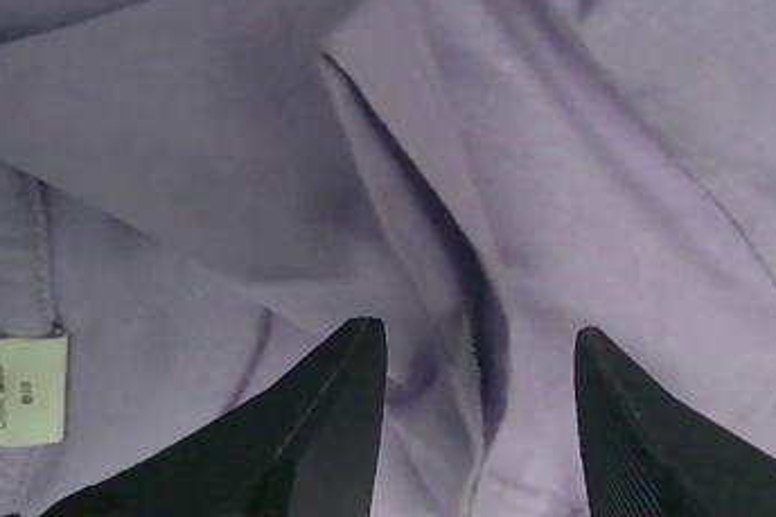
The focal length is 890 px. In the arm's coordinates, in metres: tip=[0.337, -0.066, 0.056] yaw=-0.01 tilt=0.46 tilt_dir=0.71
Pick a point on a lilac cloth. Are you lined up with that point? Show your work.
Lilac cloth: at (260, 14)
Spot straight below the gripper: (438, 281)
Error right in the image ≈ -0.026 m
Error up in the image ≈ 0.051 m
Image right, in the arm's axes = (cos(yaw), sin(yaw)) = (cos(-0.01), sin(-0.01)) = (1.000, -0.010)
Image up, in the arm's axes = (-sin(yaw), cos(yaw)) = (0.010, 1.000)
Move = error right × image right + error up × image up = -0.026 × (1.000, -0.010) + 0.051 × (0.010, 1.000) = (-0.025, 0.051) m
New position = tip + move = (0.337, -0.066) + (-0.025, 0.051) = (0.312, -0.015) m
Length of the move = √((-0.025)² + 0.051²) = 0.057 m
Lined up (within 0.02 m)? 0.057 ≥ 0.02, so no
